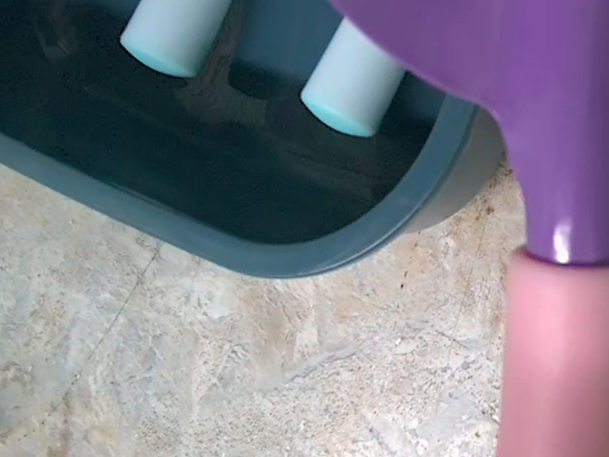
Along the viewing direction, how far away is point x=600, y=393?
0.070 m.
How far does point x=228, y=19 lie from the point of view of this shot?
0.261 m.
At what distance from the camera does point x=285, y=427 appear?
0.243 m.
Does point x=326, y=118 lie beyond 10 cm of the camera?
Yes.
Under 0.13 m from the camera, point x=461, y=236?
No.
